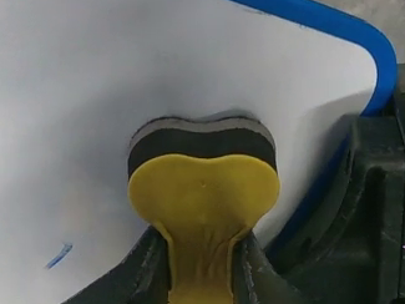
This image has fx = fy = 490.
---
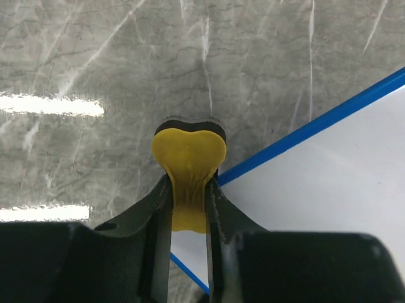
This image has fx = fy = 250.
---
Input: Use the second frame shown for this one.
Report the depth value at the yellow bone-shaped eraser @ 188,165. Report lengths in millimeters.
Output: 130
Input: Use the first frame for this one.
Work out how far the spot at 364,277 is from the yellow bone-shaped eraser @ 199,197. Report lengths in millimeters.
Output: 60
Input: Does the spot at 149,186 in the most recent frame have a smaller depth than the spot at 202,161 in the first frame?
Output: No.
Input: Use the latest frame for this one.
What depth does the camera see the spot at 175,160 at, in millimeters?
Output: 129
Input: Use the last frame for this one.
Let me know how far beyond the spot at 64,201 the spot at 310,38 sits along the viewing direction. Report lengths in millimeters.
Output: 35
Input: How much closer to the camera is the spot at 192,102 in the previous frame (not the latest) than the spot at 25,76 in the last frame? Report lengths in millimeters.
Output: 31
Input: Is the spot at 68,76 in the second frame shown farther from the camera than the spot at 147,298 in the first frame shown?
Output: Yes.
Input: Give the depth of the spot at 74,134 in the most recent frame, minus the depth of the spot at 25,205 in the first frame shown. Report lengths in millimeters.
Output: 33
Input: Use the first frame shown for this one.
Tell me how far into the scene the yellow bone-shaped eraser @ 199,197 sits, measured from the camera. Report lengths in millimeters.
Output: 126
